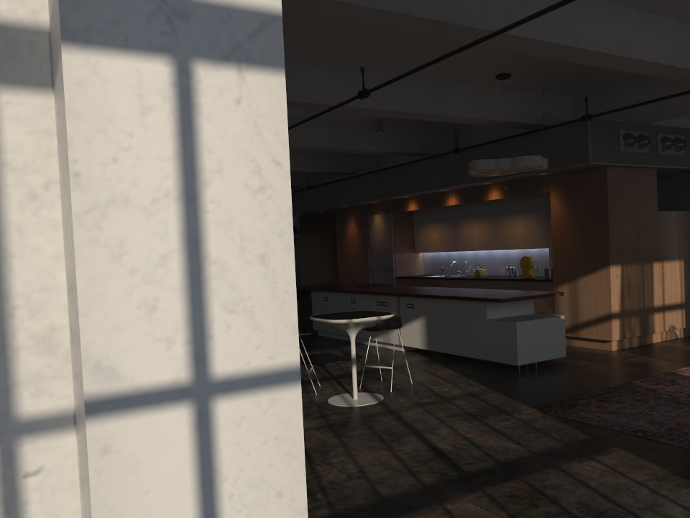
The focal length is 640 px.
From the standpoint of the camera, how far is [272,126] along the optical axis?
1266mm

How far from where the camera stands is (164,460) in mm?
1153

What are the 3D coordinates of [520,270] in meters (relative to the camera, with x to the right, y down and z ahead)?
(3.26, 0.22, 11.73)

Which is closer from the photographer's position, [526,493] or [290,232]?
[290,232]

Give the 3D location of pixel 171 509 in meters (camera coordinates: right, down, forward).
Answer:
(-0.31, 0.45, 1.16)

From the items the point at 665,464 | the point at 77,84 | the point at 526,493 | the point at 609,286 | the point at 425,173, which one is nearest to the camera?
the point at 77,84

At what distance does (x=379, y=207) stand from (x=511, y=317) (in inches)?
252

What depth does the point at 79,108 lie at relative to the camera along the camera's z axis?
1093 millimetres

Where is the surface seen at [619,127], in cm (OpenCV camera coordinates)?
(397, -190, 908)

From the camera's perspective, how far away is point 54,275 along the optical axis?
1.19 meters

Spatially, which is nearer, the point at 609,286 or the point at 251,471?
the point at 251,471

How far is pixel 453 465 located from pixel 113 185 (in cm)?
418

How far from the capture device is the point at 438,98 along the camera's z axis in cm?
878

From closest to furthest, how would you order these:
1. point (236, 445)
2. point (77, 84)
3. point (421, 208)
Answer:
point (77, 84) → point (236, 445) → point (421, 208)

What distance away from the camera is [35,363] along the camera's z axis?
3.85 ft

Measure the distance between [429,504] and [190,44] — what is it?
356 centimetres

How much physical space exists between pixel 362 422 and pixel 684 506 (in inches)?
118

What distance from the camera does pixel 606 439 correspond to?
16.8 ft

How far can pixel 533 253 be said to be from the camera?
11412 mm

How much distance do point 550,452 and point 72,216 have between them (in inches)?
182

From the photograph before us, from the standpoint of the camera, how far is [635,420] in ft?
18.3

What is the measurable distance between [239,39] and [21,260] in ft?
1.87

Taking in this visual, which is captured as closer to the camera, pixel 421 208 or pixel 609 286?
pixel 609 286
